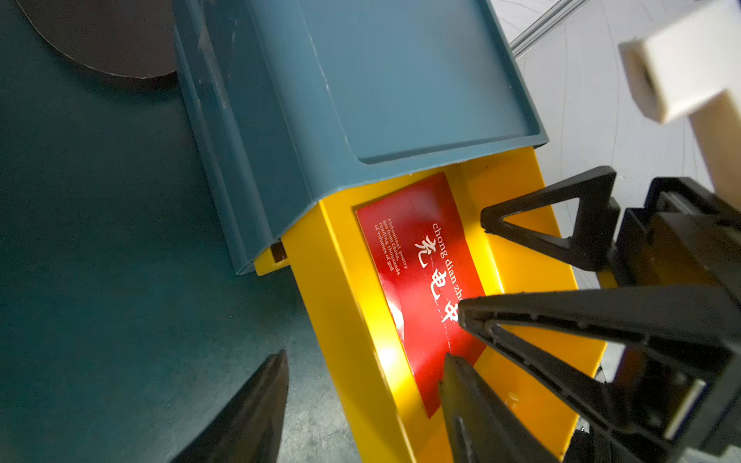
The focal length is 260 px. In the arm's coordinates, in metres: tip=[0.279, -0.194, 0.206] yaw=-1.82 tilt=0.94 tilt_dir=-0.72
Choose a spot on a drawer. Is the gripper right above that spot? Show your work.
Drawer: at (325, 320)
Going straight down, the gripper lands at: (352, 366)
Offset right in the image: about -0.007 m
Offset up in the image: about 0.017 m
Image right, in the arm's axes = (cos(yaw), sin(yaw)) = (cos(-1.82), sin(-1.82)) = (-0.247, -0.969)
Image up, in the arm's axes = (-sin(yaw), cos(yaw)) = (0.969, -0.247)
Move = offset right * image right + offset up * image up = -0.007 * (-0.247, -0.969) + 0.017 * (0.969, -0.247) = (0.018, 0.003) m
New position = tip + move = (0.279, -0.194) + (0.018, 0.003) = (0.297, -0.191) m
Length of the move = sqrt(0.018^2 + 0.003^2) = 0.018 m
Lined up (within 0.02 m)? 0.018 < 0.02, so yes
